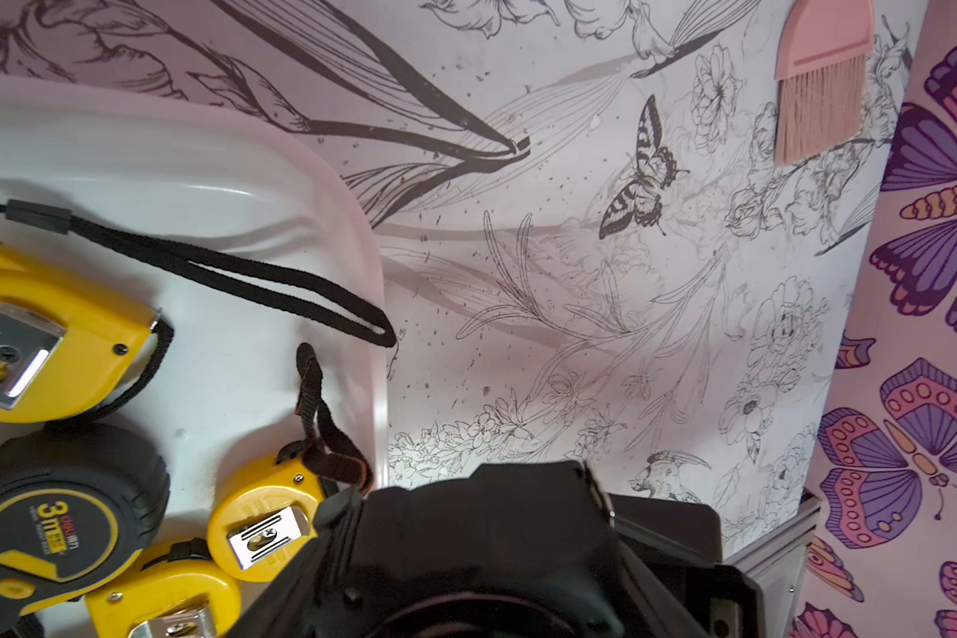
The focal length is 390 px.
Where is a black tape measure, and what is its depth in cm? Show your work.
Position in the image: (47, 513)
Opposite edges: (15, 438), (89, 589)
Size in the image = √((89 - 15)² + (589 - 438)²) = 168 px
Physical size ≈ 6.1 cm
Distance = focal length × physical size / size in the image = 390 × 6.1 / 168 = 14.2 cm
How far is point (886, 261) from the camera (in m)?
0.454
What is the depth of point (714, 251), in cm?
31.9
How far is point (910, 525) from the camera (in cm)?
47.8
